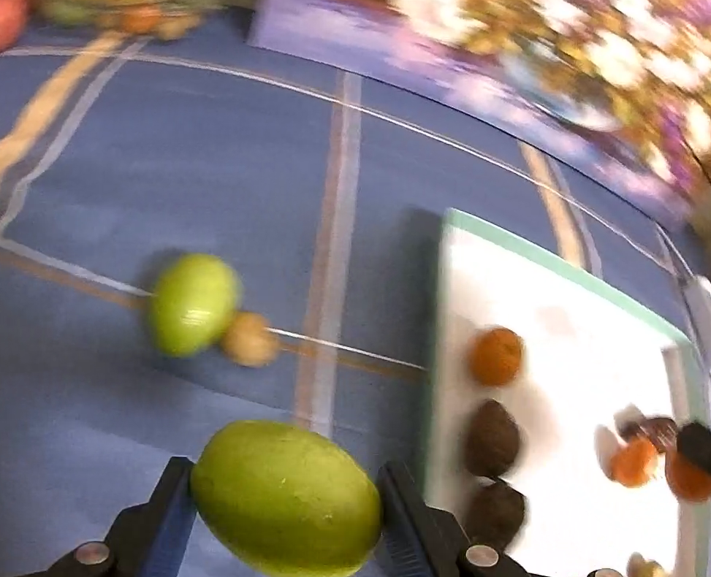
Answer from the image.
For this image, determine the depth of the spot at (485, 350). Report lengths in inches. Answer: 9.5 in
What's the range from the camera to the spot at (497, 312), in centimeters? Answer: 28.9 cm
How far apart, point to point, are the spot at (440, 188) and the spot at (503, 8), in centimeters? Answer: 20.6 cm
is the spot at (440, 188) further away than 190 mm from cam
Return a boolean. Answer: True
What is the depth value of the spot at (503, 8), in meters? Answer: 0.348 m
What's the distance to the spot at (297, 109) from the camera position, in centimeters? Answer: 32.9 cm
